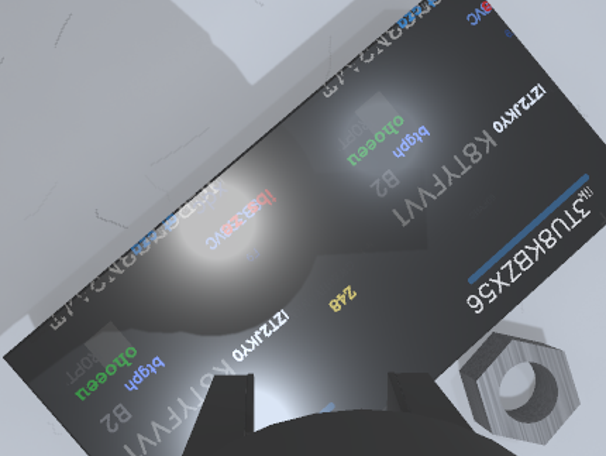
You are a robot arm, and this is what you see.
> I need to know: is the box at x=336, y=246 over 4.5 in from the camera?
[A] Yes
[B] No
A
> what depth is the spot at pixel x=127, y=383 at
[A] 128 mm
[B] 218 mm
B
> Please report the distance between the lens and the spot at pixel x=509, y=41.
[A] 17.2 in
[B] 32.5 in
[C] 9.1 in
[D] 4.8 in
C
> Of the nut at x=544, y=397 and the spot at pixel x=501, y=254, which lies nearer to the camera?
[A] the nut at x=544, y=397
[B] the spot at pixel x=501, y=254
B
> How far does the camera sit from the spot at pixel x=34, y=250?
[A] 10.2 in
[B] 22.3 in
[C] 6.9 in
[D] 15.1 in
A
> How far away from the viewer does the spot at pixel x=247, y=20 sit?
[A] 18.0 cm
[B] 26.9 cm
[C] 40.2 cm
B
